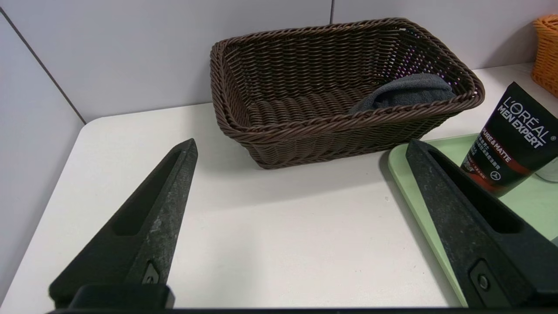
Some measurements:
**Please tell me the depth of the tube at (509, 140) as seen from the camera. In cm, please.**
About 25.8 cm.

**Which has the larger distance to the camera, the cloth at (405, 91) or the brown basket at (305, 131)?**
The cloth.

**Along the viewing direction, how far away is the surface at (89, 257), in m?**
About 0.064 m.

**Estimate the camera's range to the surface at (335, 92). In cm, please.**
About 45.5 cm.

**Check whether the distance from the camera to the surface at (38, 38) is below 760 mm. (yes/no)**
Yes.

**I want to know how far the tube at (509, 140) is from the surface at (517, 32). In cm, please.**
About 33.8 cm.

